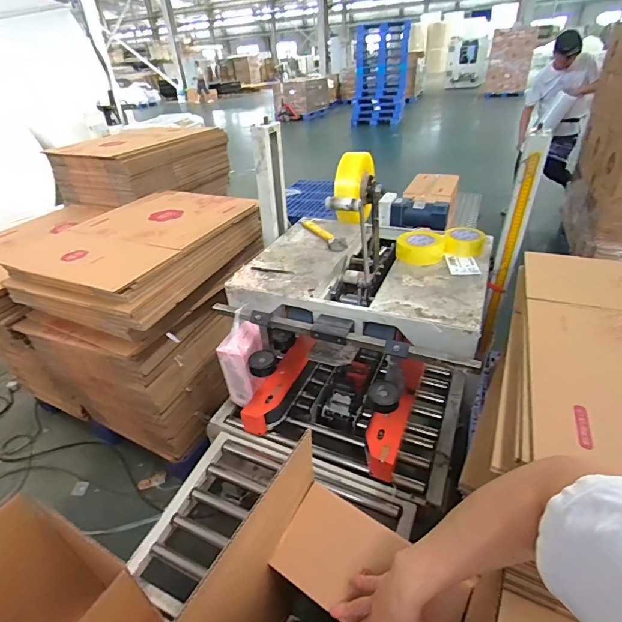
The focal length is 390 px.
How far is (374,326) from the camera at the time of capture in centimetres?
96.6

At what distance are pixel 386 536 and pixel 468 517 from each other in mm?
192

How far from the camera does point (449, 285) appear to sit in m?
0.992

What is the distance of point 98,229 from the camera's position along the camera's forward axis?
1.318 meters

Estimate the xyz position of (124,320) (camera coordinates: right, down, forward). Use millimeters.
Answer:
(-491, 26, 1017)

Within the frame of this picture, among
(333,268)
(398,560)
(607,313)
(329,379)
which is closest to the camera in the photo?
(398,560)

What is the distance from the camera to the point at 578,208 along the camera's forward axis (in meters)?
2.305

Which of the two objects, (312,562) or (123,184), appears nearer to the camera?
(312,562)

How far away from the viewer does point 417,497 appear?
3.159ft

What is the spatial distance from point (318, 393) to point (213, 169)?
1313 mm

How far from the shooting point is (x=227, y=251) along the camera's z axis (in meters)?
1.306

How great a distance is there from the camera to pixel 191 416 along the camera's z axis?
1.485 m

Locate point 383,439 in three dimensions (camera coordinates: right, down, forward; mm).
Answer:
(188, 333, 1004)

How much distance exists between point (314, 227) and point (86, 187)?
3.700 feet

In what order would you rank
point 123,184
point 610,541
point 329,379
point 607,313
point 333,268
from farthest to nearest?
point 123,184, point 329,379, point 333,268, point 607,313, point 610,541

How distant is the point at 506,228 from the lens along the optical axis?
39.86 inches

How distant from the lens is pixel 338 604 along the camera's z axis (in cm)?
51.6

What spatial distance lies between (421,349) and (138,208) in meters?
1.197

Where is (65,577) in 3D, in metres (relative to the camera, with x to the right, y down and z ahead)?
(-0.452, 0.489, 0.710)

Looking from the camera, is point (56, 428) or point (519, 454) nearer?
point (519, 454)

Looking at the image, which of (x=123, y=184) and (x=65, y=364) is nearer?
(x=65, y=364)

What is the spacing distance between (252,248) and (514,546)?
1.229 meters

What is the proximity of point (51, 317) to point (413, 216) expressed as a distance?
1216mm
